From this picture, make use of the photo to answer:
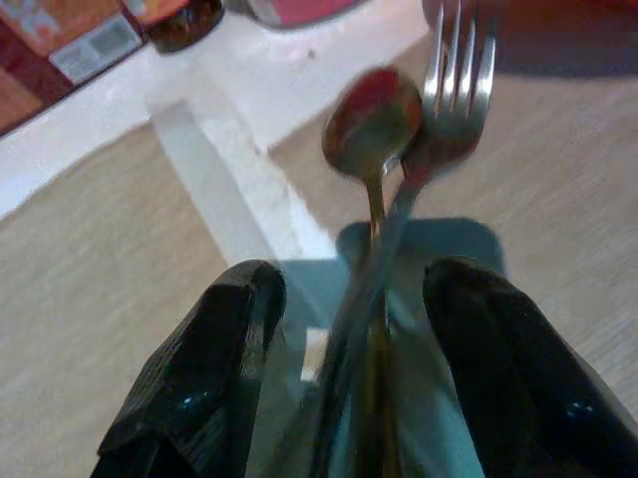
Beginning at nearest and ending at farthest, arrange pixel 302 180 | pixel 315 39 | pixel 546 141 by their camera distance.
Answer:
pixel 546 141
pixel 302 180
pixel 315 39

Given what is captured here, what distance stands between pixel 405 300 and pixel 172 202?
0.381 ft

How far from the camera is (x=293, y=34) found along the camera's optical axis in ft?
0.757

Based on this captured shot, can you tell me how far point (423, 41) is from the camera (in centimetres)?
17.4

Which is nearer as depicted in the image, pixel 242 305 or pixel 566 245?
pixel 242 305

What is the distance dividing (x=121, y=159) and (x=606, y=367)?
231 mm

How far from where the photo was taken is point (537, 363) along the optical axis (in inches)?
2.44

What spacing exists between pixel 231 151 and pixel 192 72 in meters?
0.104

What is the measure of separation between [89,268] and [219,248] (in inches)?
2.69

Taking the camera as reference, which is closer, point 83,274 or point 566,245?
point 566,245

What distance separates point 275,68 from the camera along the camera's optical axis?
8.55 inches

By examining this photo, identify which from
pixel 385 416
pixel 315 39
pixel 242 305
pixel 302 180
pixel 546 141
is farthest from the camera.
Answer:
pixel 315 39

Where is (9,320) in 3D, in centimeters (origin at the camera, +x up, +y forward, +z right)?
(-3.7, 17.9, -13.9)

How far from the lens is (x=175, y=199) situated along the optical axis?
182mm

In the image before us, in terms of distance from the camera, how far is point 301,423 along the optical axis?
105 millimetres

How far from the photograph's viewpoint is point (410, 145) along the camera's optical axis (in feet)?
0.483

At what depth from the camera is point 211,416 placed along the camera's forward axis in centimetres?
6.0

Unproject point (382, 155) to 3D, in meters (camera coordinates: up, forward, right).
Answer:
(0.031, 0.148, 0.023)

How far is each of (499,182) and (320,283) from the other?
6.4 cm

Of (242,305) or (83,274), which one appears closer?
(242,305)

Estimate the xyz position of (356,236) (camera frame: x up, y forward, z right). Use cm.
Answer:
(0.1, 13.3, 1.2)

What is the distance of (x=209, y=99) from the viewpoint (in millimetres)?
226

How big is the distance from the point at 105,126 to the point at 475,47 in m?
0.228
